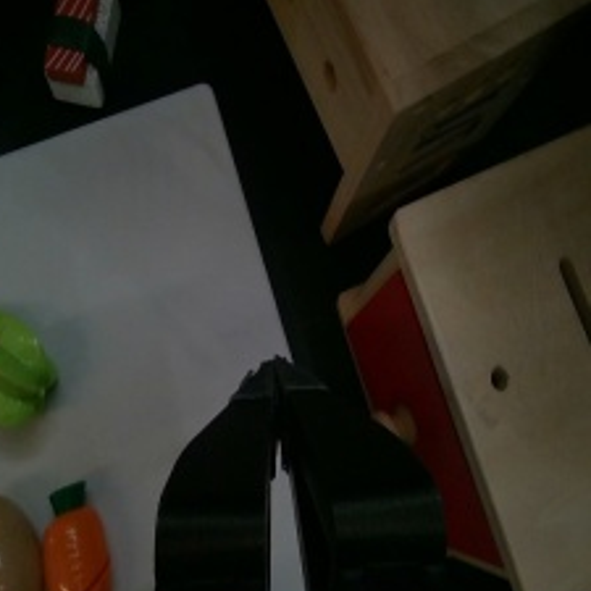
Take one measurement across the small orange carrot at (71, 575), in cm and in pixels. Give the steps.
Actual size ≈ 3.4 cm
Edges: (45, 575), (111, 575)
Apparent size = 111 - 45 = 66 px
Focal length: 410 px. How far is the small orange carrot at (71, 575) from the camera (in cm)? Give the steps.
Distance = focal length × actual size / apparent size = 410 × 3.4 / 66 = 21.1 cm
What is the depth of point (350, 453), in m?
0.084
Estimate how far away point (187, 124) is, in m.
0.315
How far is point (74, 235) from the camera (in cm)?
28.9
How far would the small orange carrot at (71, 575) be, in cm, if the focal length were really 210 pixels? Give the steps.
Distance = focal length × actual size / apparent size = 210 × 3.4 / 66 = 10.8 cm
